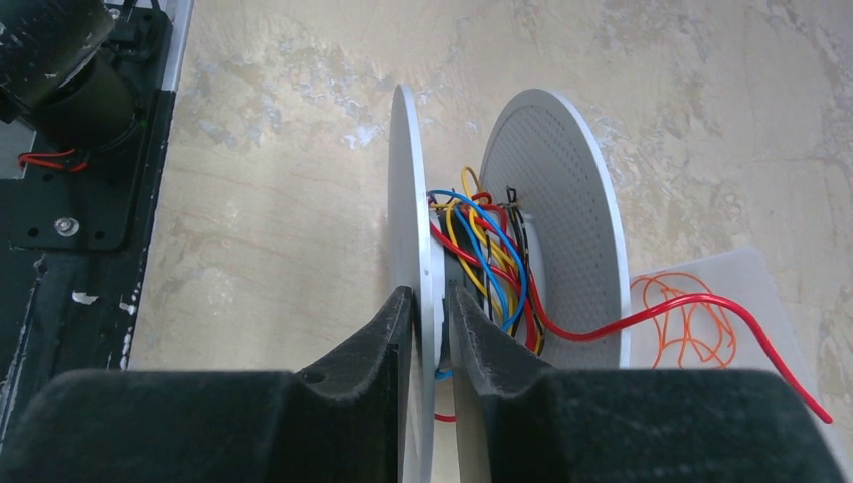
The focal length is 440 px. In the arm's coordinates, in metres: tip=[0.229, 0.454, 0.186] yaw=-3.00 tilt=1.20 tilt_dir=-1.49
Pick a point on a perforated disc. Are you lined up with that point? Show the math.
Perforated disc: pixel (412, 210)
Going straight down, the gripper lands at: (396, 340)
Error right in the image ~ -0.008 m (measured parallel to the ground, though from here the point appears right of the landing spot)
Error up in the image ~ 0.023 m
Image right, in the arm's axes = (cos(yaw), sin(yaw)) = (cos(-3.00), sin(-3.00)) = (-0.990, -0.141)
Image up, in the arm's axes = (-sin(yaw), cos(yaw)) = (0.141, -0.990)
Move = error right * image right + error up * image up = -0.008 * (-0.990, -0.141) + 0.023 * (0.141, -0.990) = (0.011, -0.022) m
Target = tip + move = (0.229, 0.454) + (0.011, -0.022) = (0.240, 0.432) m
Distance to move = sqrt(0.011**2 + (-0.022)**2) = 0.025 m
Lined up (within 0.02 m)? 0.025 >= 0.02, so no
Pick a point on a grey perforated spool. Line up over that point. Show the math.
Grey perforated spool: pixel (543, 160)
Going straight down, the gripper lands at: (396, 340)
Error right in the image ~ 0.054 m
Error up in the image ~ 0.066 m
Image right, in the arm's axes = (cos(yaw), sin(yaw)) = (cos(-3.00), sin(-3.00)) = (-0.990, -0.141)
Image up, in the arm's axes = (-sin(yaw), cos(yaw)) = (0.141, -0.990)
Move = error right * image right + error up * image up = 0.054 * (-0.990, -0.141) + 0.066 * (0.141, -0.990) = (-0.044, -0.073) m
Target = tip + move = (0.229, 0.454) + (-0.044, -0.073) = (0.185, 0.381) m
Distance to move = sqrt((-0.044)**2 + (-0.073)**2) = 0.085 m
Lined up already (within 0.02 m)? 0.085 >= 0.02, so no
